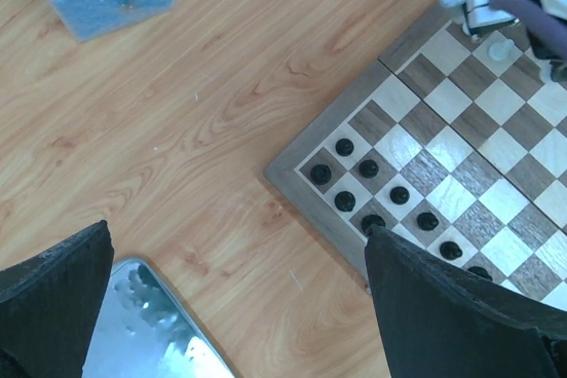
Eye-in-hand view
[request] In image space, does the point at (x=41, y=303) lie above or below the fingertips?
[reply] below
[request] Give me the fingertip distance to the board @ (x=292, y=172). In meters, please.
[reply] 0.250 meters
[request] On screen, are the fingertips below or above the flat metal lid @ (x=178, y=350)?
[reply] above
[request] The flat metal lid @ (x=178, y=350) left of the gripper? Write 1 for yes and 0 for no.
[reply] 1
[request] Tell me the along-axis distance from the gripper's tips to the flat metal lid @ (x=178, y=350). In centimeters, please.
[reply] 5.8 centimeters
